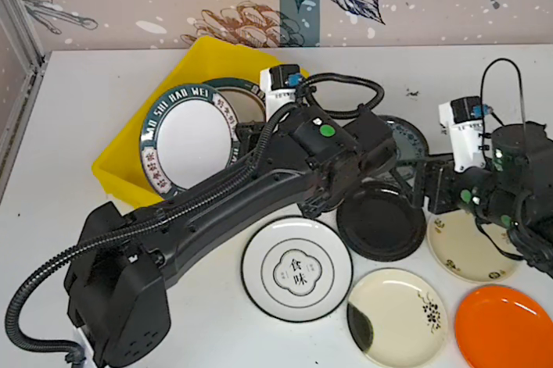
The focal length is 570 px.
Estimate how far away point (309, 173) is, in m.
0.549
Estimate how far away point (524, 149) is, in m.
0.598
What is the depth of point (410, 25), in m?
1.246
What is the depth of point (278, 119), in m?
0.591
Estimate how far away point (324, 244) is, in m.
0.946
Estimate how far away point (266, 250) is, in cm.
93.8
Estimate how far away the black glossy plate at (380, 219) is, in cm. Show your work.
Opposite edges: (335, 219), (426, 219)
Physical size: about 15.2 cm
Size in pixels = 426 - 335 = 91 px
Depth = focal length * physical size / size in pixels = 570 * 15.2 / 91 = 95.2 cm
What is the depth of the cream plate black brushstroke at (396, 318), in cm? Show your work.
Opposite edges: (351, 340), (440, 295)
Physical size: about 15.8 cm
Size in pixels = sqrt((440 - 351)^2 + (340 - 295)^2) = 100 px
Depth = focal length * physical size / size in pixels = 570 * 15.8 / 100 = 90.1 cm
